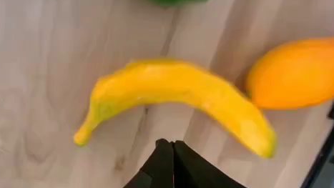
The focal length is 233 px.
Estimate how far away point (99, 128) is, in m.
0.196
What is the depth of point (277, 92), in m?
0.185
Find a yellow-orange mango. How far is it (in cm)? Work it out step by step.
Location: (309, 72)
Edges: (308, 40), (316, 104)
Size in the image = √((316 - 308)² + (104 - 40)²) = 64 px
Real size ≈ 5.3 cm
Distance from the camera = focal length · real size / size in the image = 233 · 5.3 / 64 = 19.3 cm
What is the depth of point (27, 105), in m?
0.175
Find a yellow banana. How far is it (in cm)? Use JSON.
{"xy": [177, 98], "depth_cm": 17.1}
